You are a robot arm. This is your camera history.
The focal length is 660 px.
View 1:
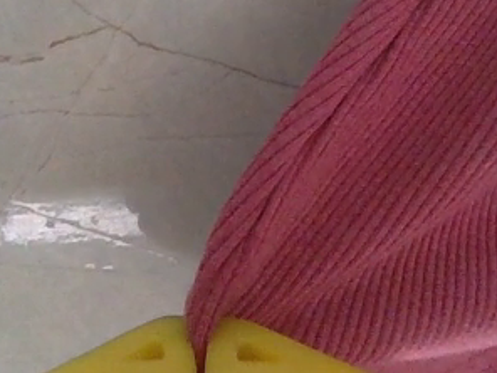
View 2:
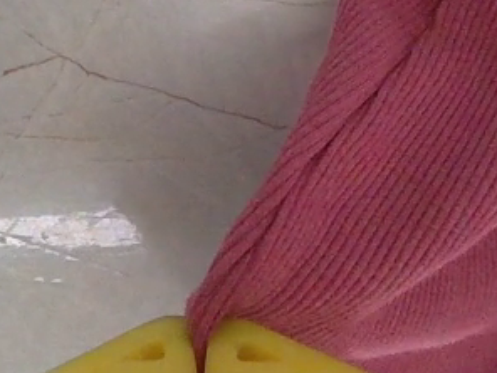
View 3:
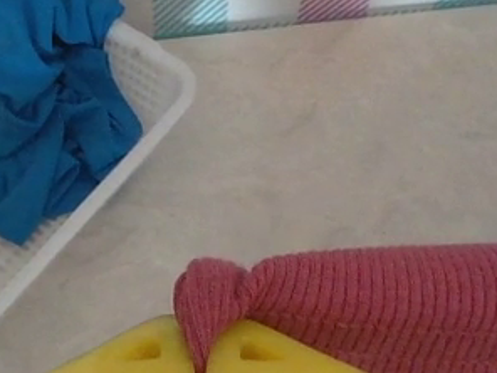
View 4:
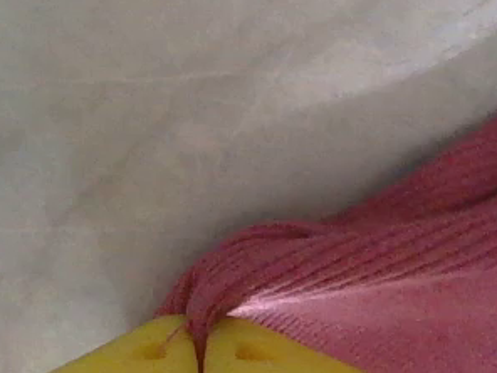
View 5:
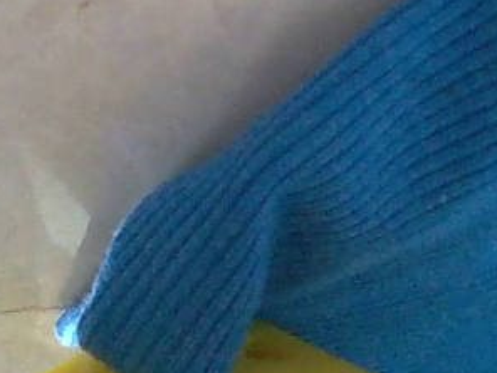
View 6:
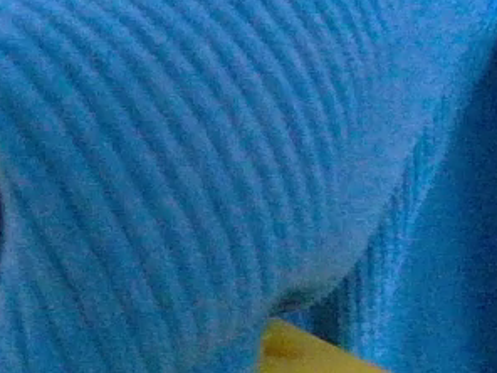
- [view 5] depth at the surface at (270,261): 0.08 m
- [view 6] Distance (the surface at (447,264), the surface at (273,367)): 0.06 m
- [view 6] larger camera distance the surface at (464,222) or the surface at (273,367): the surface at (464,222)
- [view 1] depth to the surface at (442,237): 0.12 m
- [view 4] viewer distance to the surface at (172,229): 0.10 m
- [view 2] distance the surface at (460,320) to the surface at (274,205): 0.05 m
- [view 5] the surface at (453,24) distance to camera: 0.06 m
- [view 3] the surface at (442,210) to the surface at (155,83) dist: 0.31 m
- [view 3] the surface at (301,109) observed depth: 0.72 m
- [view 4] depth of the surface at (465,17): 0.09 m
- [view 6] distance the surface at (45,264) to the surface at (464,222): 0.10 m
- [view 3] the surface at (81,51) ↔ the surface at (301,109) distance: 0.25 m
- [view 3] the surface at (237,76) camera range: 0.74 m
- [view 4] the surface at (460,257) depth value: 0.10 m
